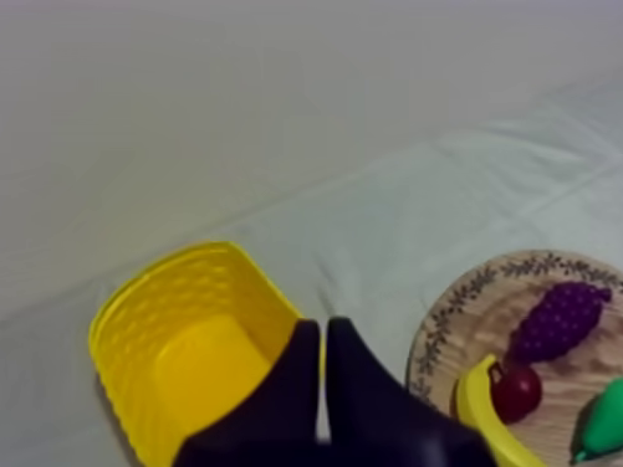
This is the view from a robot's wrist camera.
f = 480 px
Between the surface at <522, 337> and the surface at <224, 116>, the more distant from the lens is the surface at <224, 116>.
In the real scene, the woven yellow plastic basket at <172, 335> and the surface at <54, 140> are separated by 10.9 inches, point to point.
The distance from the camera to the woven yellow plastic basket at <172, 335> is 21.8 inches.
